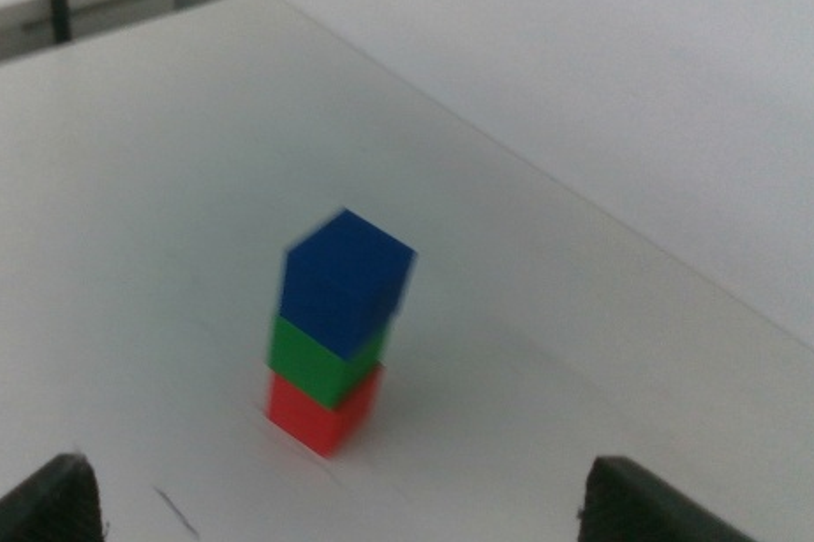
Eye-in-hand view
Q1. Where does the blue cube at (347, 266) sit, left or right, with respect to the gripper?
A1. right

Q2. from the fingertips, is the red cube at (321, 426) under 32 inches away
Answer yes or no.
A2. yes

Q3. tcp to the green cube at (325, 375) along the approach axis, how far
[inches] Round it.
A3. 12 inches

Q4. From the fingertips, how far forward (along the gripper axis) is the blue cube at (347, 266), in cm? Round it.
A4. 29 centimetres

